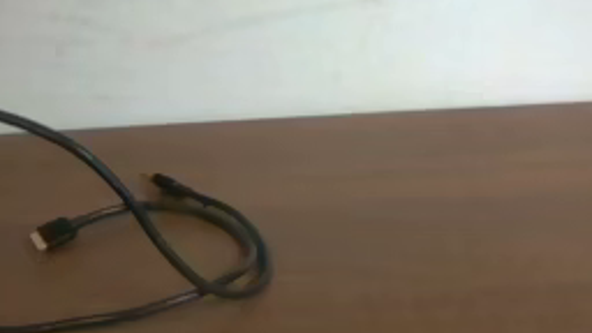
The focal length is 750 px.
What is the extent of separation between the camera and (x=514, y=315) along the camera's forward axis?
406mm

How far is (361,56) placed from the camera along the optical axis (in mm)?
625

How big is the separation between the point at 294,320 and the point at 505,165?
23.9 centimetres

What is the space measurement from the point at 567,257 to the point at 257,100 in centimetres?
27.6

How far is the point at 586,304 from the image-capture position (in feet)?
1.367

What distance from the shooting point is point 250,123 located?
24.69 inches

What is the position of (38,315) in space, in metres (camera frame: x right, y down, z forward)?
(-0.140, 0.081, 0.391)

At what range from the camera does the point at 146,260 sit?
0.443m

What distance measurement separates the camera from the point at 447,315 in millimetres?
404

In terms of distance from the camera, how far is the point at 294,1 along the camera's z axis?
59.6 centimetres

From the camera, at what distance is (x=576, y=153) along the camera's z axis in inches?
23.06

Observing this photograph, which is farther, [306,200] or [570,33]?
[570,33]

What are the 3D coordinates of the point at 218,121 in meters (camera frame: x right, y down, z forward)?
(-0.066, -0.037, 0.628)

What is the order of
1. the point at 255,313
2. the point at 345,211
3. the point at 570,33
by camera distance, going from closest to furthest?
the point at 255,313
the point at 345,211
the point at 570,33

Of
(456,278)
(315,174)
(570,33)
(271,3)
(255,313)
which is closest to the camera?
(255,313)

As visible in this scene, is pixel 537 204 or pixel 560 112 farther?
pixel 560 112

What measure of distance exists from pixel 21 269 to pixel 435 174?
0.961ft

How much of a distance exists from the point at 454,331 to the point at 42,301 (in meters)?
0.221

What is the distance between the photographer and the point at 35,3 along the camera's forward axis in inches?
22.15

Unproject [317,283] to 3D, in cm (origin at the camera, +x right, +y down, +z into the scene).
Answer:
(1.1, 6.6, 42.6)

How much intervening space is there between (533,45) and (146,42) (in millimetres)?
313

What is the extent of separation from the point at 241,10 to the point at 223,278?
0.822 feet

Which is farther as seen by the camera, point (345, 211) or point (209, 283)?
point (345, 211)
